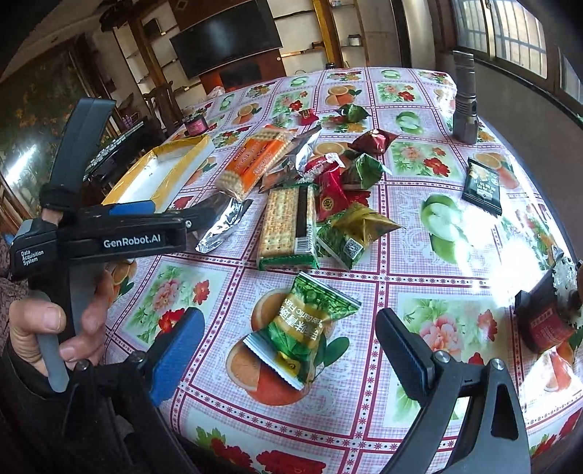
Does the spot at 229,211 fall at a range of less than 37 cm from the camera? Yes
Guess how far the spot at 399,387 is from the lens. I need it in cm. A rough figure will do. I'd say 11 cm.
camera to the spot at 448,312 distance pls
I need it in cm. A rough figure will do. About 13 cm from the camera.
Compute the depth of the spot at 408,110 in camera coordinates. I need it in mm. Its depth is about 326 mm.
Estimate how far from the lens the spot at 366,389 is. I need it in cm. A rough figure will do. About 11 cm.
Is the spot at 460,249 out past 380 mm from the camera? No
